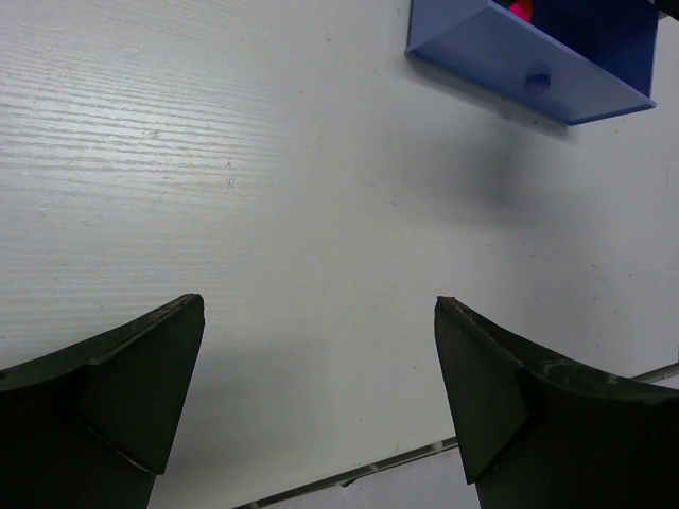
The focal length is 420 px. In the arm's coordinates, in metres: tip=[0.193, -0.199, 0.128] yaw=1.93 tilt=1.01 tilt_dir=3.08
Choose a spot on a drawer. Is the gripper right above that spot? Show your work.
Drawer: pixel (530, 64)
Spot straight below the gripper: (215, 285)
Offset right in the picture ≈ 0.221 m
Offset up in the picture ≈ 0.165 m
Picture right, in the arm's axes = (cos(yaw), sin(yaw)) = (cos(1.93), sin(1.93)) = (-0.352, 0.936)
Picture up, in the arm's axes = (-sin(yaw), cos(yaw)) = (-0.936, -0.352)
Move = offset right × picture right + offset up × picture up = 0.221 × (-0.352, 0.936) + 0.165 × (-0.936, -0.352) = (-0.232, 0.149) m
Goal = tip + move = (0.193, -0.199) + (-0.232, 0.149) = (-0.039, -0.050) m
Length of the move = √((-0.232)² + 0.149²) = 0.276 m
Lined up (within 0.02 m)? 0.276 ≥ 0.02, so no
